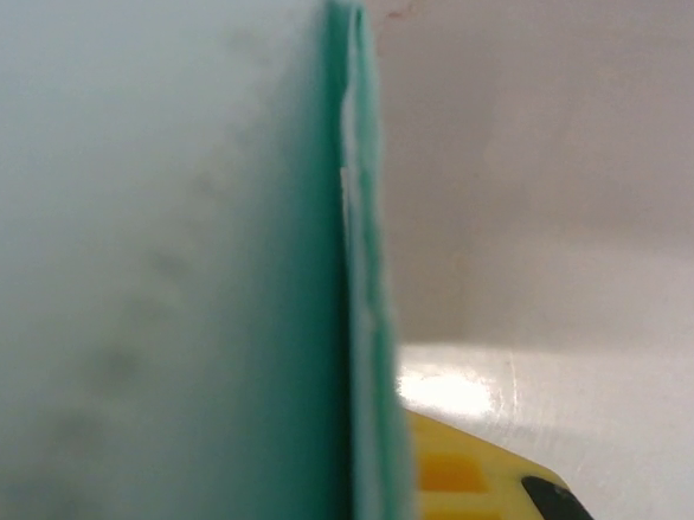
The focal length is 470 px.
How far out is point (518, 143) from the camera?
0.089m

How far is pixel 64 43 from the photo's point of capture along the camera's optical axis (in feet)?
0.311

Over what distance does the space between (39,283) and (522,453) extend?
0.118 metres

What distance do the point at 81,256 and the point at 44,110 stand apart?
32 mm

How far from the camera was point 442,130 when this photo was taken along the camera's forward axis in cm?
9.0

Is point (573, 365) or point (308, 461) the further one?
point (573, 365)

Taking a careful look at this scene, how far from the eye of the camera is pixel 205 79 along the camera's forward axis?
0.099m

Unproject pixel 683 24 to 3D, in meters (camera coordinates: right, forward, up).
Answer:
(0.058, 0.079, 0.040)

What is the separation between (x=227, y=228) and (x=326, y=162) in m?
0.026

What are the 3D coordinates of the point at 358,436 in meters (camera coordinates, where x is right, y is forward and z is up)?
(0.002, 0.076, -0.029)

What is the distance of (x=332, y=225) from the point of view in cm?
10.1

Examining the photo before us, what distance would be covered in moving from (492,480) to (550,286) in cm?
5.0

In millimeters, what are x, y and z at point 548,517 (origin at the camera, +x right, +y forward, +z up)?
(24, 54, -30)

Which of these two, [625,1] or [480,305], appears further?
[480,305]

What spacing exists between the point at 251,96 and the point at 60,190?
0.046m

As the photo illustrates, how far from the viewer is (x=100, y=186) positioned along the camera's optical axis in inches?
3.95

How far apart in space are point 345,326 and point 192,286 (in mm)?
35

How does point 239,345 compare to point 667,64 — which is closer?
point 667,64

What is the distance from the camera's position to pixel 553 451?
0.369ft

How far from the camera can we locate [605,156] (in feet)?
0.288

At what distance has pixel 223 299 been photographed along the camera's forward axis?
10.2 cm
